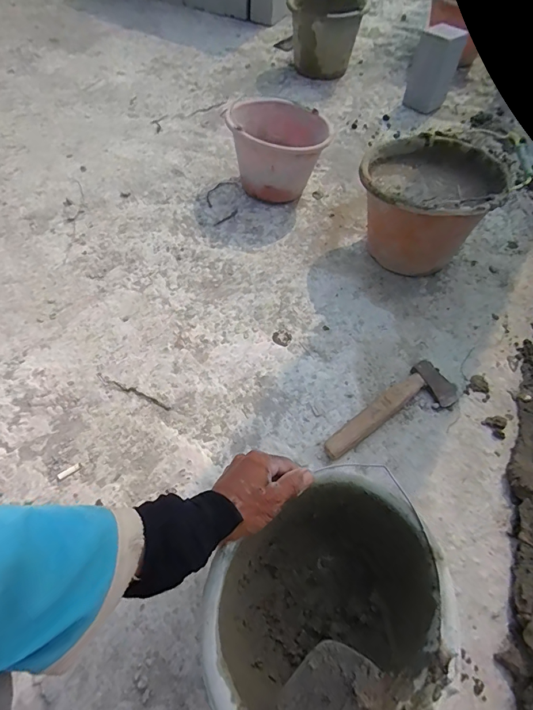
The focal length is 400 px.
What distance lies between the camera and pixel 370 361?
0.751m

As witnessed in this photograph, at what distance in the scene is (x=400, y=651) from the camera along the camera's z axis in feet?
1.430

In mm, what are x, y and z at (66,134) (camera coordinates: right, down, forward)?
(-560, -618, 1114)

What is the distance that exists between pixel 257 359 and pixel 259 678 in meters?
0.461

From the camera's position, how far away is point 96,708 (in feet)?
1.511

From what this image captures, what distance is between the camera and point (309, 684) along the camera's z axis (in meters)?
0.341

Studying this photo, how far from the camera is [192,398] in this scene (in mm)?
691

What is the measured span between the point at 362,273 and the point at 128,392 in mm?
548

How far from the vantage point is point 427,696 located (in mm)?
354

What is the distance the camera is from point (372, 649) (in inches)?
17.91

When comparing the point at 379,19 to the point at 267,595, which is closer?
the point at 267,595

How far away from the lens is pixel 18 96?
3.930ft

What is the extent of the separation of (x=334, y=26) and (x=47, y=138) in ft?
3.070

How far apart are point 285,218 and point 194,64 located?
33.51 inches

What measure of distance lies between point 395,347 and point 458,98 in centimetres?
107.5

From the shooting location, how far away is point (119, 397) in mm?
686

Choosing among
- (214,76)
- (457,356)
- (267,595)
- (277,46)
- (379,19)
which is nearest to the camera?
(267,595)

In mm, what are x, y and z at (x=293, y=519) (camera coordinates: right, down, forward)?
(34, 207, 500)

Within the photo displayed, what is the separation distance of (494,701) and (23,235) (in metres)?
1.136

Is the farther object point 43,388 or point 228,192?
point 228,192

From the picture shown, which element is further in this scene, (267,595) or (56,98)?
(56,98)

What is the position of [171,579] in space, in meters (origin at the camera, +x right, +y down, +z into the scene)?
(-0.084, 0.199, 0.352)

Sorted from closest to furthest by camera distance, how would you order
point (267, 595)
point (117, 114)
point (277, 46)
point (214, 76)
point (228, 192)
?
point (267, 595) → point (228, 192) → point (117, 114) → point (214, 76) → point (277, 46)
